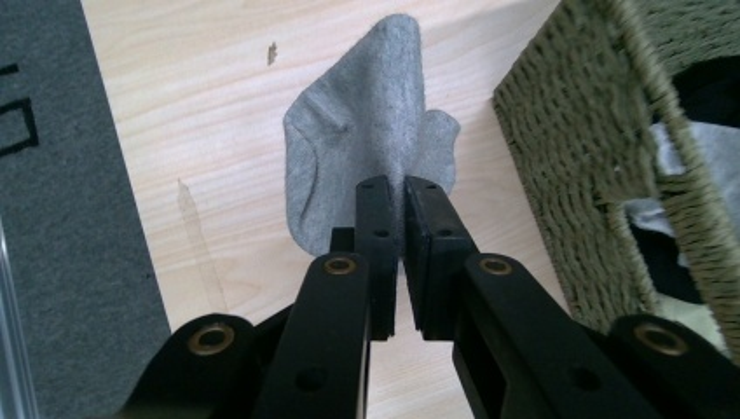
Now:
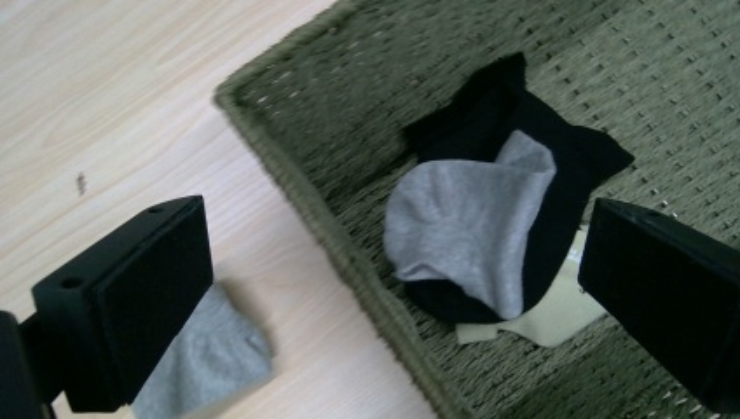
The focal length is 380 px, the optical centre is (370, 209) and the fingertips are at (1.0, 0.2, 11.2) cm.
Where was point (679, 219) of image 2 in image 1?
out of view
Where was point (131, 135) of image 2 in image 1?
[336, 21]
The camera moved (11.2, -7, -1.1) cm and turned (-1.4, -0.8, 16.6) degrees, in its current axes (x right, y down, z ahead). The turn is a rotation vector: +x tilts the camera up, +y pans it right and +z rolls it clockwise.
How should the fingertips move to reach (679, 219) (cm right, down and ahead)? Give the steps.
Match in image 1: out of view, so can't triangulate
Depth by eye ≈ 24.8 cm
Right of the camera ≈ 20.4 cm
Down from the camera ≈ 0.6 cm
Offset = (right, down, depth) − fingertips = (20.4, 0.6, 24.8) − (1.0, 0.2, 11.2) = (19.4, 0.4, 13.6) cm
Would the fingertips close on that exact spot? no
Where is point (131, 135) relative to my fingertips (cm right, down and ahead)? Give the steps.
Match in image 1: (336, 21)
Lens distortion: small
Corrected for the turn = (336, 21) rotated by (1.4, 0.8, -16.6) degrees = (287, 27)
Shift in x = 287 − 131 = 156 px
Pixels from centre = 287 − 370 = -83 px
Depth = (focal length × move right − pixels from centre × move ahead) ÷ shift = (380 × 11.2 − (-83) × (-1.1)) ÷ 156 = (4256 − 91.3) ÷ 156 = 4164.7 ÷ 156 = 26.7 cm
Right of the camera = (x − centre x) × depth ÷ focal length = (131 − 370) × 26.7 ÷ 380 = -16.8 cm
Down from the camera = (y − centre y) × depth ÷ focal length = (135 − 209) × 26.7 ÷ 380 = -5.2 cm
Offset = (right, down, depth) − fingertips = (-16.8, -5.2, 26.7) − (1.0, 0.2, 11.2) = (-17.8, -5.4, 15.5) cm
Would the fingertips close on that exact spot? no
